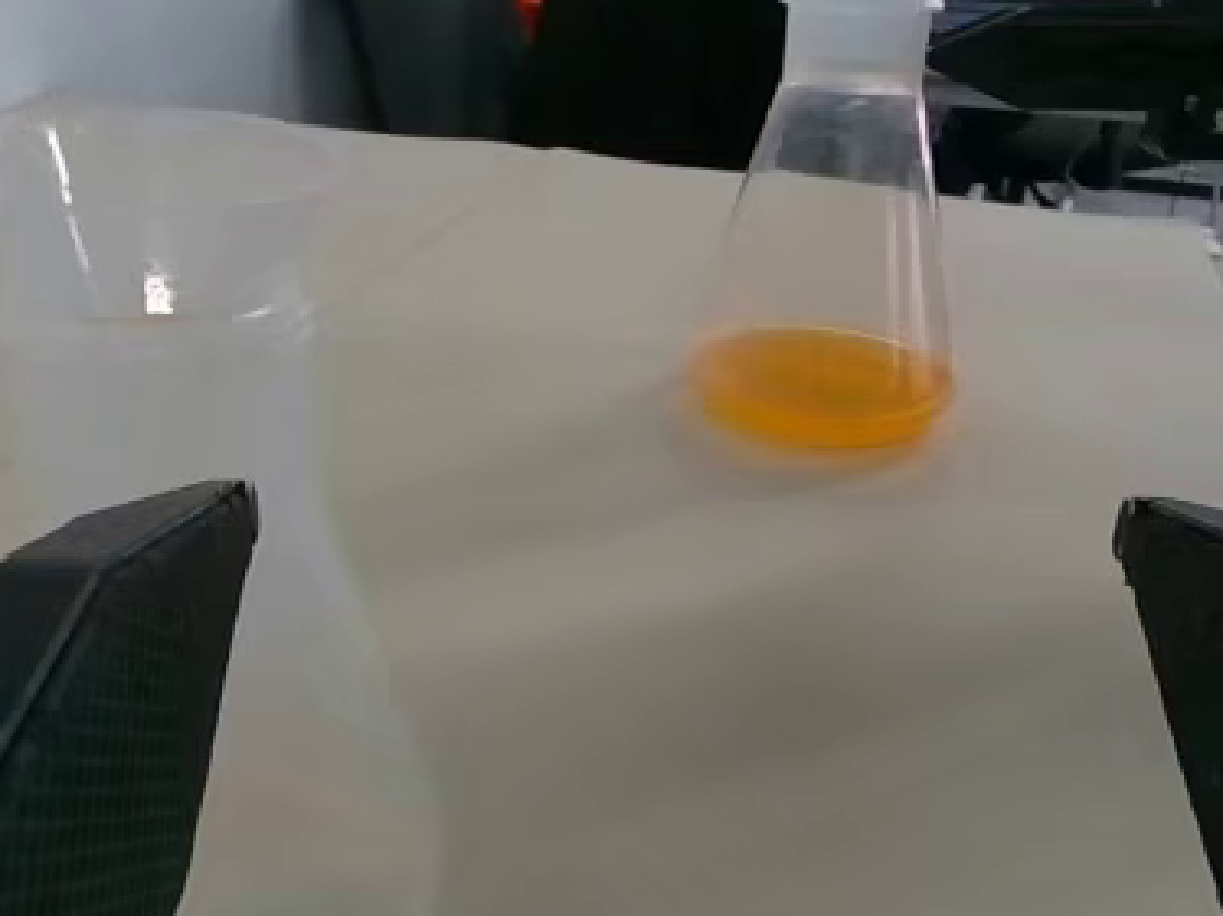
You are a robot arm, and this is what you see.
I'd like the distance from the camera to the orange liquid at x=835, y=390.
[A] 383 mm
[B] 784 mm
A
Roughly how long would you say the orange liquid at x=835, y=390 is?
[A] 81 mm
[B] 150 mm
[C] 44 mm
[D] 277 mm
A
